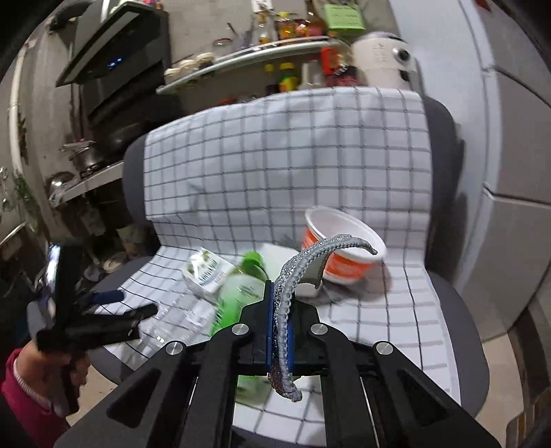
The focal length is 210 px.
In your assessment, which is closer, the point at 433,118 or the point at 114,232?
the point at 433,118

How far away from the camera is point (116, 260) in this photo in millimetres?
1193

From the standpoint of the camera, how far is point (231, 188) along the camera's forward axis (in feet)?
1.412

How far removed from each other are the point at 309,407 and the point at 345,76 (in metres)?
0.724

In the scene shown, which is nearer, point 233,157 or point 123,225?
point 233,157

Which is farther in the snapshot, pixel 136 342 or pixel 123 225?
pixel 123 225

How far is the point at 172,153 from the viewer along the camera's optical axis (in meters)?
0.449

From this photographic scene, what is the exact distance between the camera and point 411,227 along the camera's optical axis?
355 mm

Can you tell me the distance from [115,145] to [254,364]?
113.0cm

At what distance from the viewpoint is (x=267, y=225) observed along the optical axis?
1.477ft

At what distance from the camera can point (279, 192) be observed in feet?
1.358

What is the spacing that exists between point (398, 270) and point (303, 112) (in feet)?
1.188

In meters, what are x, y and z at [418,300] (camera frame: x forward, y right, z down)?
(0.287, 0.238, 0.110)

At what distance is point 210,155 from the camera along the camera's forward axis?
41.9 centimetres

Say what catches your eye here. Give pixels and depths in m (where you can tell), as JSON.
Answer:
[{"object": "bowl", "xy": [350, 267], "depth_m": 0.293}, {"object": "range hood", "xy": [110, 45]}, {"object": "green bottle", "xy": [238, 293], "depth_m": 0.252}, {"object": "crumpled silver foil wrapper", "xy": [310, 255], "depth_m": 0.107}, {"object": "grey cabinet", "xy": [509, 137]}]

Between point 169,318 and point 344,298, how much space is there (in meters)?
0.309

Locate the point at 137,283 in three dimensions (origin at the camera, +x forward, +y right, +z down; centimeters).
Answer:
(44.1, -35.2, 12.2)

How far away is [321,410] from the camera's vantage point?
0.174m
